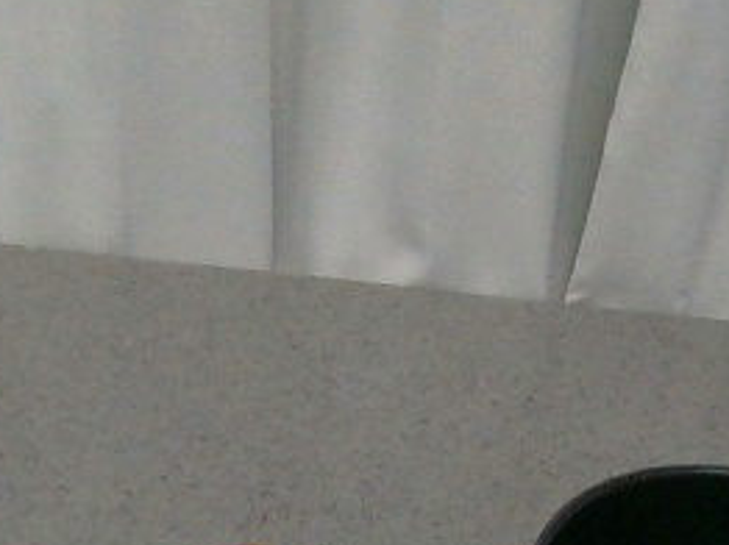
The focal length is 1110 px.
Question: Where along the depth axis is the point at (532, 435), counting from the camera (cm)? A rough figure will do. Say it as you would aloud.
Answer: sixty centimetres

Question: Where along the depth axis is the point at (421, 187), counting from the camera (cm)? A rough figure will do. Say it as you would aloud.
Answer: seventy-two centimetres

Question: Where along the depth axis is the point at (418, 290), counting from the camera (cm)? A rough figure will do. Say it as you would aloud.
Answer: seventy-four centimetres

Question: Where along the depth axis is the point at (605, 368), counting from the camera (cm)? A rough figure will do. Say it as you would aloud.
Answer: sixty-seven centimetres

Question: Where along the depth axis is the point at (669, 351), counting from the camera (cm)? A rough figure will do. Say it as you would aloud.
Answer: sixty-nine centimetres

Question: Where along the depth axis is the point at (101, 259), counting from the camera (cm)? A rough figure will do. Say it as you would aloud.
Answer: seventy-five centimetres

